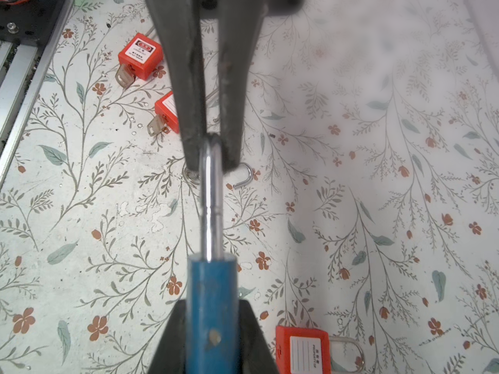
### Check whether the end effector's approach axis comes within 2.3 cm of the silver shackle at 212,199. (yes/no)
no

